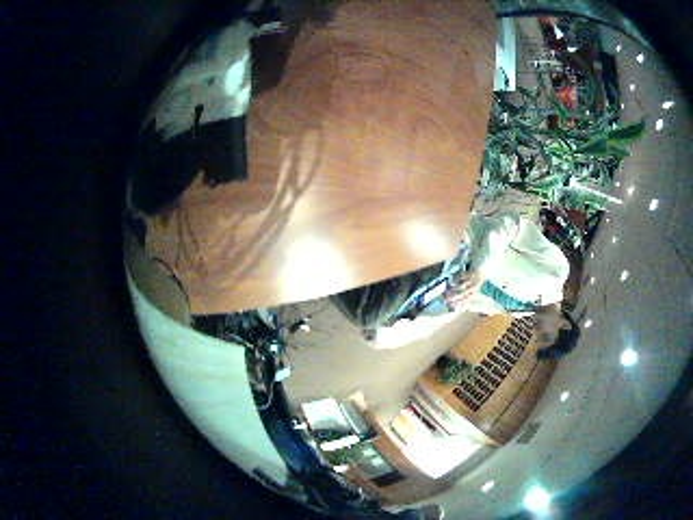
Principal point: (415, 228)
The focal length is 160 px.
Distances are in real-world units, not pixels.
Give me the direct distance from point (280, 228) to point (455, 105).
Approximately 25 cm
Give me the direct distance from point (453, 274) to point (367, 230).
Approximately 49 cm
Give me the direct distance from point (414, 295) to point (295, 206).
Approximately 50 cm
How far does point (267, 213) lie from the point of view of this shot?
Approximately 10 cm
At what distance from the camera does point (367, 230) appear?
Approximately 17 cm
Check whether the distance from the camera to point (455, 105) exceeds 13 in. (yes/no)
No
